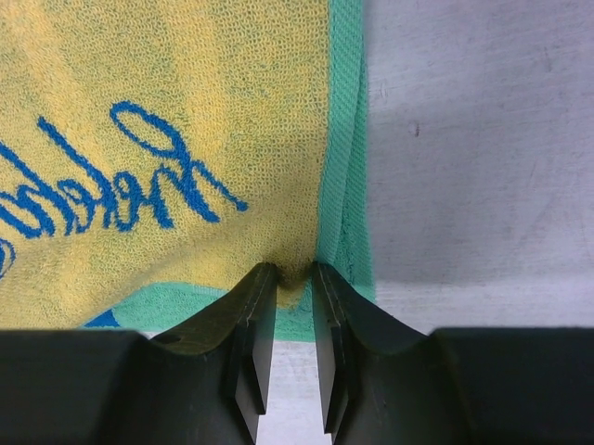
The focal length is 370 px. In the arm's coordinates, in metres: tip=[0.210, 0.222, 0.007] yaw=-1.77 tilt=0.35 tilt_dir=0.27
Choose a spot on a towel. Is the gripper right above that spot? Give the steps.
Towel: at (182, 136)
Where the gripper would land: (287, 267)
Gap right in the picture ≈ -0.036 m
Gap up in the picture ≈ 0.054 m
Picture right, in the arm's axes = (cos(yaw), sin(yaw)) = (cos(-1.77), sin(-1.77)) = (-0.198, -0.980)
Picture up, in the arm's axes = (-sin(yaw), cos(yaw)) = (0.980, -0.198)
Move = gap right × picture right + gap up × picture up = -0.036 × (-0.198, -0.980) + 0.054 × (0.980, -0.198) = (0.060, 0.025) m
Goal = tip + move = (0.210, 0.222) + (0.060, 0.025) = (0.270, 0.247) m
Length of the move = √(0.060² + 0.025²) = 0.065 m
Lined up (within 0.02 m)? 0.065 ≥ 0.02, so no
